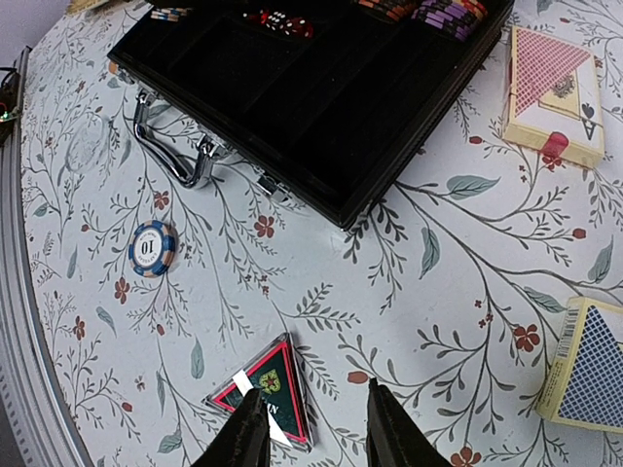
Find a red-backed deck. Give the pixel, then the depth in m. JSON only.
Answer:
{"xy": [549, 92], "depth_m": 0.152}

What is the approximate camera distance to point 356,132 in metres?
0.19

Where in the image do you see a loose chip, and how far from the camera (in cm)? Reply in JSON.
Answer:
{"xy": [154, 248], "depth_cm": 20.8}

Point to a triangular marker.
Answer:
(268, 389)

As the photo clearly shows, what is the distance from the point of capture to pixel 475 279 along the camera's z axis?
16.1 centimetres

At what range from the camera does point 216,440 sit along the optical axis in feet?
0.21

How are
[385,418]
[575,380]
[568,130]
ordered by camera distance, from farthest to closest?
[568,130] > [575,380] > [385,418]

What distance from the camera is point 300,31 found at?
20.9 centimetres

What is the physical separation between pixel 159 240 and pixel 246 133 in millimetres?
97

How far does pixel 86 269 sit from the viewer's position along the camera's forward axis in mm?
230

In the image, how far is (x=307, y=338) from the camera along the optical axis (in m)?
0.18

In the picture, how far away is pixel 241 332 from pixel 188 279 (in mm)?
51

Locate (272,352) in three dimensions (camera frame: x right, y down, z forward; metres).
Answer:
(-0.023, 0.067, 0.174)

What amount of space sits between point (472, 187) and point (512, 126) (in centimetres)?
4.3

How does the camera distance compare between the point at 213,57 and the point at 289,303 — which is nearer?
the point at 289,303

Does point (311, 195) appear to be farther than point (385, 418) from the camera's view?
Yes

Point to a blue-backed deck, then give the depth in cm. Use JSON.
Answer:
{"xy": [588, 366], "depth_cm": 11.5}

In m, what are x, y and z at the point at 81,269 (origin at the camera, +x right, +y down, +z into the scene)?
(-0.195, 0.032, 0.232)

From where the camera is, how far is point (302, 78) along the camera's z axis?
20.2 cm

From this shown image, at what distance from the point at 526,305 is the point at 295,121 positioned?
0.17 meters

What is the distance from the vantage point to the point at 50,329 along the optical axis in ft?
0.75
